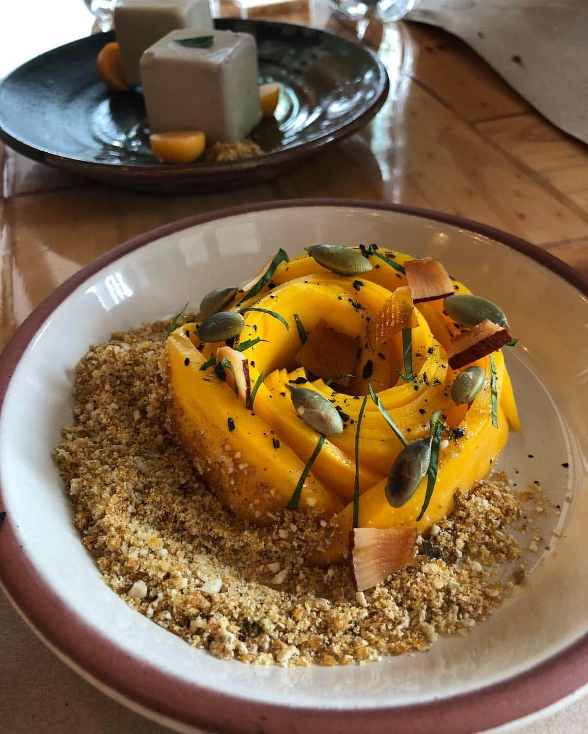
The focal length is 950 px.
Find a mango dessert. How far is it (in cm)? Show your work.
Position in the image: (343, 397)
Edge pixels: (167, 377), (520, 423)
Span in the image = √((520 − 167)² + (423 − 377)²) = 356 px
Real span ≈ 9.0 cm
Distance from the camera = focal length × real span / span in the image = 950 × 9.0 / 356 = 24.0 cm
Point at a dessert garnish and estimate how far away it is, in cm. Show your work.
Position in the image: (340, 259)
Edge pixels: (306, 248), (371, 268)
Span in the image = √((371 − 306)² + (268 − 248)²) = 68 px
Real span ≈ 1.9 cm
Distance from the camera = focal length × real span / span in the image = 950 × 1.9 / 68 = 26.5 cm
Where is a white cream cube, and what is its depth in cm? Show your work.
Position in the image: (203, 86)
Edge pixels: (141, 75), (258, 94)
Span in the image = √((258 − 141)² + (94 − 75)²) = 119 px
Real span ≈ 4.7 cm
Distance from the camera = focal length × real span / span in the image = 950 × 4.7 / 119 = 37.5 cm
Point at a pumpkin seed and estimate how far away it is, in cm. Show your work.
Position in the image: (408, 472)
Edge pixels: (391, 504), (429, 436)
Span in the image = √((429 − 391)² + (504 − 436)²) = 78 px
Real span ≈ 1.8 cm
Distance from the camera = focal length × real span / span in the image = 950 × 1.8 / 78 = 21.9 cm
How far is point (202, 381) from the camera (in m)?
0.239
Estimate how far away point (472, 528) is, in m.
0.235
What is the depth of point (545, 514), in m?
0.242
